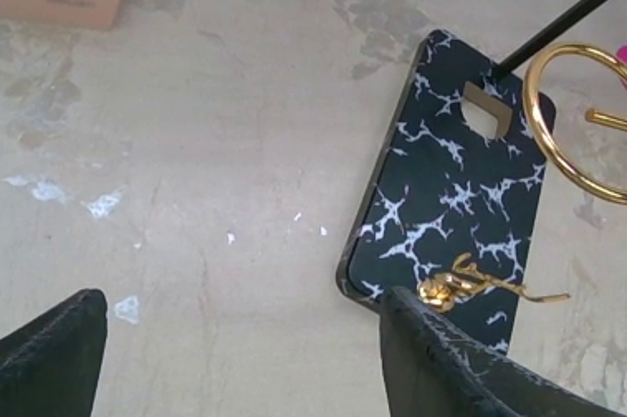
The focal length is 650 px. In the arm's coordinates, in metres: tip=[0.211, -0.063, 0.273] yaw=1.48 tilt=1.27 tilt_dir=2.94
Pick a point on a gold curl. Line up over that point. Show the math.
Gold curl: pixel (569, 48)
Where the gripper would land: (101, 409)
Error right in the image ≈ 0.106 m
Error up in the image ≈ 0.091 m
Image right, in the arm's axes = (cos(yaw), sin(yaw)) = (cos(1.48), sin(1.48)) = (0.091, 0.996)
Image up, in the arm's axes = (-sin(yaw), cos(yaw)) = (-0.996, 0.091)
Move = error right · image right + error up · image up = 0.106 · (0.091, 0.996) + 0.091 · (-0.996, 0.091) = (-0.081, 0.114) m
Goal = tip + move = (0.211, -0.063) + (-0.081, 0.114) = (0.130, 0.051) m
Length of the move = √((-0.081)² + 0.114²) = 0.140 m
Lined up to begin with (within 0.02 m)? 0.140 ≥ 0.02, so no
